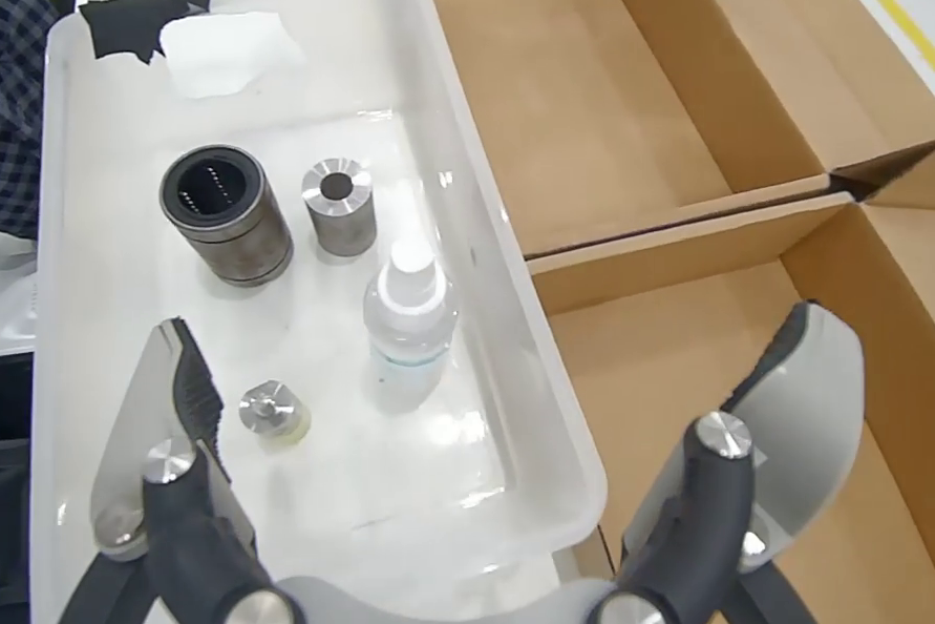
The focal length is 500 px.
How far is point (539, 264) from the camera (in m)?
0.251
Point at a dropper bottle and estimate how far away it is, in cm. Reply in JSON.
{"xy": [410, 320], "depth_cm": 19.3}
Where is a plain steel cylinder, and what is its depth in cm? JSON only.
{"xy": [338, 204], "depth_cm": 27.4}
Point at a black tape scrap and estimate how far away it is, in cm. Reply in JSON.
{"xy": [139, 21], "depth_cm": 25.8}
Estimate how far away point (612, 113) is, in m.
0.376
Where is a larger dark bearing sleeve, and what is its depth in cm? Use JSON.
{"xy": [228, 214], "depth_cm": 24.3}
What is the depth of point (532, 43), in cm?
39.7
